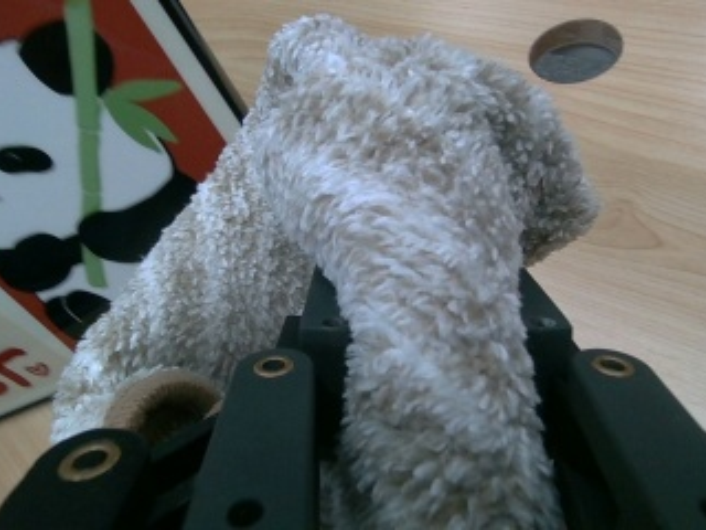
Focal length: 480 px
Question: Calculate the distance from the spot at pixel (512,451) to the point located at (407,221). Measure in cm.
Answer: 3.9 cm

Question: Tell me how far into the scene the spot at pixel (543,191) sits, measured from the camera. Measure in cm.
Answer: 9.7 cm

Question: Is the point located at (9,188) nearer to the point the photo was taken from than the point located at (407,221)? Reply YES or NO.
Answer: NO

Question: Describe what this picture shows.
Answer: A fluffy, pale grey-beige plush item is between black gripper parts above a light wooden surface, with a panda picture on the left.

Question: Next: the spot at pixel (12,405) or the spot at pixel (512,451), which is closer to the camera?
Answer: The spot at pixel (512,451)

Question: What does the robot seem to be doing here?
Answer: Grasping a fluffy plush item

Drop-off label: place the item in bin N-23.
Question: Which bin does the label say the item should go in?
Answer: Bin N-23

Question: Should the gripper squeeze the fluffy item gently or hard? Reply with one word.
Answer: Gently

